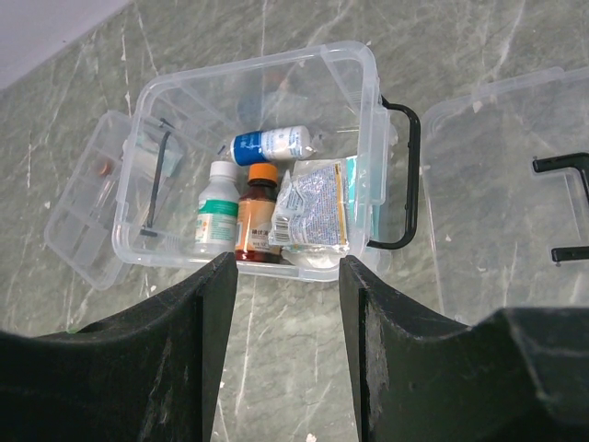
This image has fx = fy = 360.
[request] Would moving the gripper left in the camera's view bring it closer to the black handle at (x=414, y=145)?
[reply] No
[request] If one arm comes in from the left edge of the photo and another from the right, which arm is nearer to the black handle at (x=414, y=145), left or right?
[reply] Right
